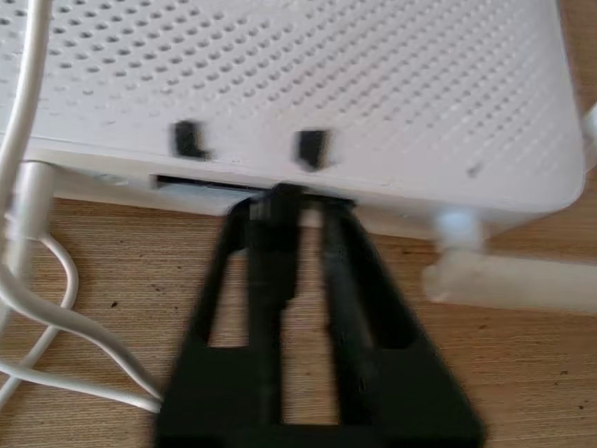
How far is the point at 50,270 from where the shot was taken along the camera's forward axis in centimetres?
13.3

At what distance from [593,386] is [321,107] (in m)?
0.14

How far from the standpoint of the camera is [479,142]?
12.8 cm

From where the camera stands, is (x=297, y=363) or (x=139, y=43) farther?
(x=297, y=363)

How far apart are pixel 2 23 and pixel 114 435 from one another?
119mm

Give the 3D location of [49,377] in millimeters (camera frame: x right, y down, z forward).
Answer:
(-74, 46, 124)

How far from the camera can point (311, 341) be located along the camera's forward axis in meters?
0.15

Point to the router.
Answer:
(236,66)

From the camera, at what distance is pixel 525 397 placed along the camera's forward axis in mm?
164

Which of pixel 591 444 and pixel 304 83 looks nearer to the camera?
pixel 304 83

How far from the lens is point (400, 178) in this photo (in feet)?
0.40

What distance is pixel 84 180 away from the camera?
0.386 ft

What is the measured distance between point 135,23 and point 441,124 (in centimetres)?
8.8

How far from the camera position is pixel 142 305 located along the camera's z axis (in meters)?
0.14

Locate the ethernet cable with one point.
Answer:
[26,96]

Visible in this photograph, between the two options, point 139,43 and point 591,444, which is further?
point 591,444

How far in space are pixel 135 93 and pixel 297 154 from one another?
45mm

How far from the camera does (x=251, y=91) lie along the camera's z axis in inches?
4.69

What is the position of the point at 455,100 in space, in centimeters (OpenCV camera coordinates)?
(4.4, -3.5, 13.2)
